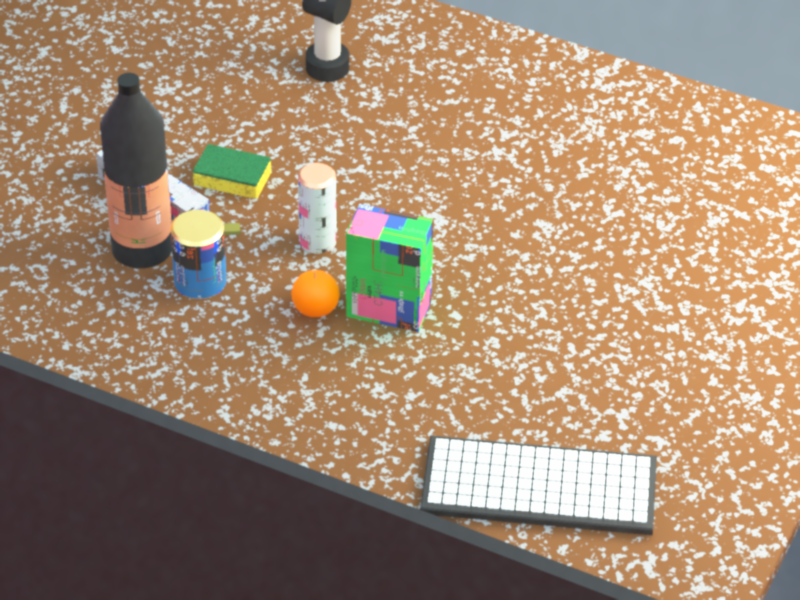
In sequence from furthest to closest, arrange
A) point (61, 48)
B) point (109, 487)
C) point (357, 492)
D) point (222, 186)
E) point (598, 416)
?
1. point (61, 48)
2. point (222, 186)
3. point (598, 416)
4. point (109, 487)
5. point (357, 492)

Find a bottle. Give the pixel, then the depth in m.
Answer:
(136, 177), 3.445 m

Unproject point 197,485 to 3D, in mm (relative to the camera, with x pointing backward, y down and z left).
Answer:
(-3047, 226, 246)

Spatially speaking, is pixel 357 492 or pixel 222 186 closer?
pixel 357 492

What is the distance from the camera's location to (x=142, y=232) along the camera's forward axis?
351.8cm

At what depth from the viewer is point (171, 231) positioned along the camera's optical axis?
11.369ft

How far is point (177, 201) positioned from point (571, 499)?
29.97 inches

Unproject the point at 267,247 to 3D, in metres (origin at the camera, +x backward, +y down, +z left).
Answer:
(-3.600, -0.075, 0.191)

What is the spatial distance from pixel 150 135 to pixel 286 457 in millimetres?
482

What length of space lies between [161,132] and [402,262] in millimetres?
376

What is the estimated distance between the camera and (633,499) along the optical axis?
3248 millimetres

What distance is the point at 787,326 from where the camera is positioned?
3.498m

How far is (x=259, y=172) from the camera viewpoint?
12.041 feet

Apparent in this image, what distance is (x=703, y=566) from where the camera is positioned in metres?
3.187

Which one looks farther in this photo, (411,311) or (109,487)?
(411,311)

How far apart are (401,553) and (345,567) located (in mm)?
99

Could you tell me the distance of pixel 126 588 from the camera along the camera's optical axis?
3.268m

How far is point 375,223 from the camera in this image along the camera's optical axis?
3.404 metres
